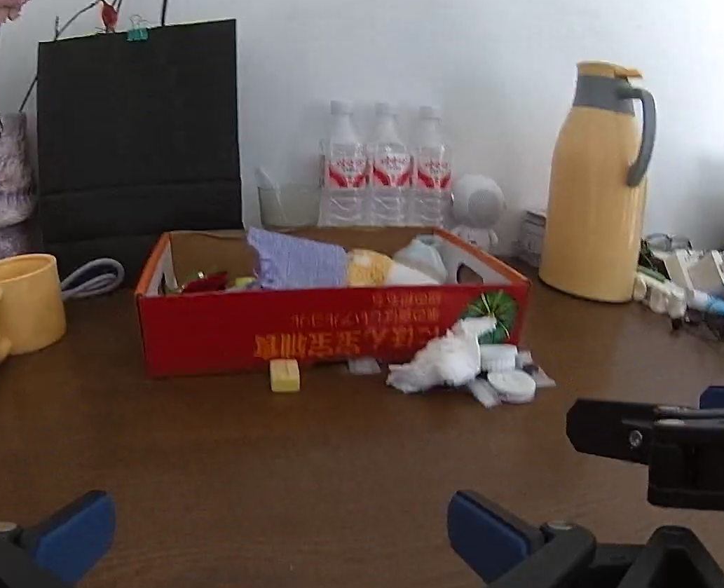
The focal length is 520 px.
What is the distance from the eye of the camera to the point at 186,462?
0.969 ft

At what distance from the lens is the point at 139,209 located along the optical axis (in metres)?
0.590

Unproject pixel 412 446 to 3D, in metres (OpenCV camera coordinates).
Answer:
(0.034, 0.098, 0.330)

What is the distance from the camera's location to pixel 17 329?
0.410 m

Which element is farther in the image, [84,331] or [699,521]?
[84,331]

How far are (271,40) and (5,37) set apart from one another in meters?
0.386

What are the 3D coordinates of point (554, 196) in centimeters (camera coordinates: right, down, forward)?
(26.5, -13.8, 67.9)

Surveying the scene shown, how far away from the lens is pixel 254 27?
2.152 feet

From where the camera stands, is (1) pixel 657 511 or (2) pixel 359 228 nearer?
(1) pixel 657 511

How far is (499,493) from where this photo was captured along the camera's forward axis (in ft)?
0.950

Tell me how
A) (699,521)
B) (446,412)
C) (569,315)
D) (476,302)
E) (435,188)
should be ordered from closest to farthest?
(699,521), (446,412), (476,302), (569,315), (435,188)

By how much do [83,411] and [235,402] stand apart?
11.6cm

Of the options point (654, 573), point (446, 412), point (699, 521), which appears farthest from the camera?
point (446, 412)

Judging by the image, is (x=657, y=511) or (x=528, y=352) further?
(x=528, y=352)

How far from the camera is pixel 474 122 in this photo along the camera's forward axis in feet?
2.545

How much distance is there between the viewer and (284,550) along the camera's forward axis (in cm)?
23.5

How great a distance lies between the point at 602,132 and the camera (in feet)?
1.988

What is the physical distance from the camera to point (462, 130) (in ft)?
2.542

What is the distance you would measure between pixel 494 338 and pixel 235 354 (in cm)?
22.4

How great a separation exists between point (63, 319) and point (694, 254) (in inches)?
34.72

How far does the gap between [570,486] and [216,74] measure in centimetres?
54.9

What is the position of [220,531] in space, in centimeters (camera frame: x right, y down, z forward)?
(-7.1, 12.2, 24.3)

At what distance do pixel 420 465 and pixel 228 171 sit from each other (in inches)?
16.97
